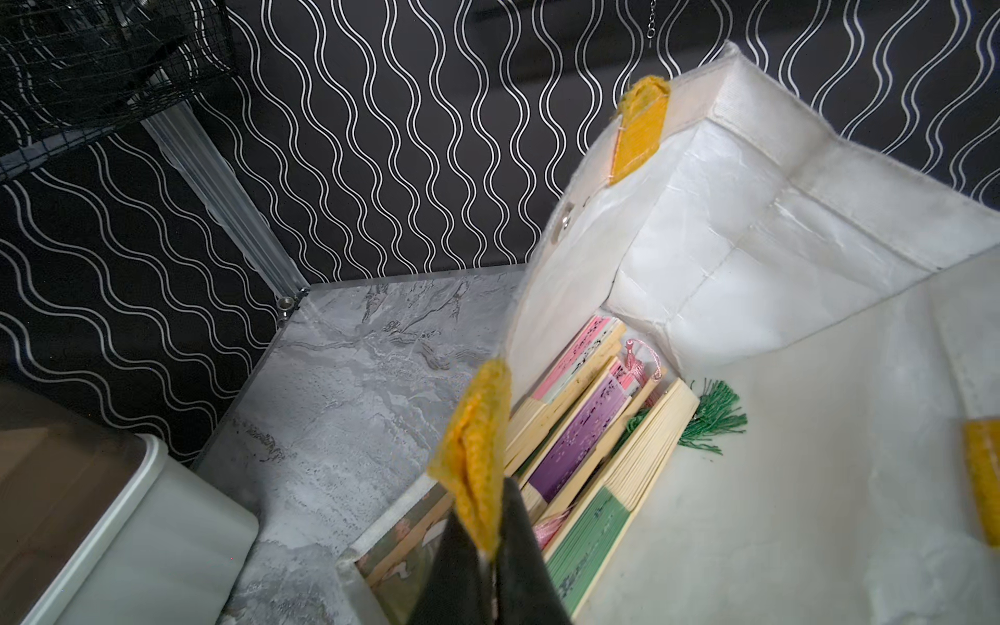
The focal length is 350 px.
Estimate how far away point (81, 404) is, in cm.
33.6
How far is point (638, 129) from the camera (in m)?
0.153
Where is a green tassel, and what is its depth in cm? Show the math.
Position in the image: (714, 417)
Opposite edges: (704, 450), (733, 391)
Apparent size = sqrt((733 - 704)^2 + (450 - 391)^2) = 66 px
Real size ≈ 5.4 cm
Depth = focal length * real size / apparent size = 350 * 5.4 / 66 = 28.6 cm
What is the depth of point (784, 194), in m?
0.196
